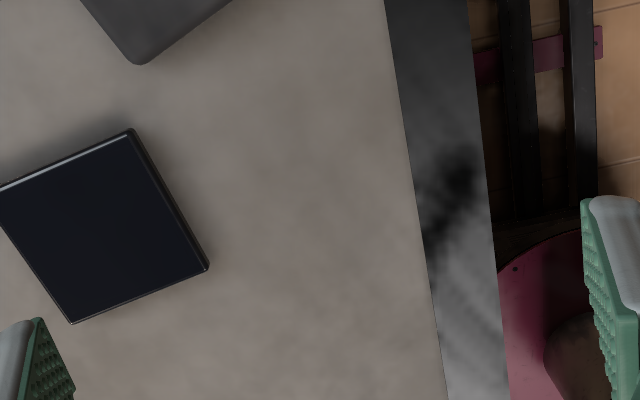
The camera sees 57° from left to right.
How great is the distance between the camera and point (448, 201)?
334 mm

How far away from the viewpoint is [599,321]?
129 mm

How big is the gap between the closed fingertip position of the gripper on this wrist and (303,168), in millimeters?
173

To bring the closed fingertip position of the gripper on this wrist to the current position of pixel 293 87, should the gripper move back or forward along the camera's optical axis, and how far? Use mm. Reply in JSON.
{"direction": "forward", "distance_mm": 151}

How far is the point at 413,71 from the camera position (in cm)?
30.5

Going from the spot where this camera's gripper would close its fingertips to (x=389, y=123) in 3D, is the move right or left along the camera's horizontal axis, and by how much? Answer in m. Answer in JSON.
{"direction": "right", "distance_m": 0.038}

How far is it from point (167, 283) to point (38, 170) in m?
0.091

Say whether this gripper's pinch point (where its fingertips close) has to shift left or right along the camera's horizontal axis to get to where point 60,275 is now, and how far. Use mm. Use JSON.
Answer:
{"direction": "left", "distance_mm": 143}

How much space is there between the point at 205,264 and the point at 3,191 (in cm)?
11.1

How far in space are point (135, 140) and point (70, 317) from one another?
11.5 cm

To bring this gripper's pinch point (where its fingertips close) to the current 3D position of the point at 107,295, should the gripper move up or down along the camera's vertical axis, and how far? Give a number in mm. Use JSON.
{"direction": "down", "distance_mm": 29}

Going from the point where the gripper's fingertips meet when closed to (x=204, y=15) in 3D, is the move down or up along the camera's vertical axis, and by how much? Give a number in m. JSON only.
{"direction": "up", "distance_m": 0.112}

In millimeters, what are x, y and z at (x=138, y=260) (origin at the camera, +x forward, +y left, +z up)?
(329, 100, -33)

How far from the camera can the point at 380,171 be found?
1.074 feet

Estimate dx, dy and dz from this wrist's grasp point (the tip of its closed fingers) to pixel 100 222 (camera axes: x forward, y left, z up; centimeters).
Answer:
(16.3, 11.7, 1.3)

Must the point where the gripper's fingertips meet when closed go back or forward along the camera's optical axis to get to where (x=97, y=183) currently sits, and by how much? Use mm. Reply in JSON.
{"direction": "forward", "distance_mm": 155}

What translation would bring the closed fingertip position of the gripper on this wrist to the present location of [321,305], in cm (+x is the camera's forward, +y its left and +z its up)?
(20.2, -0.2, -3.8)

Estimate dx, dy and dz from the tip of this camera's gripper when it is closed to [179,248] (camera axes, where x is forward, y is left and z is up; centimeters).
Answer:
(17.1, 7.6, -0.1)

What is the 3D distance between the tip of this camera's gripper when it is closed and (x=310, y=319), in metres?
0.211

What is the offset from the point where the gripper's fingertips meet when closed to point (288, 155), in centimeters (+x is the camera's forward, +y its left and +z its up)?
(16.5, 1.6, 5.0)
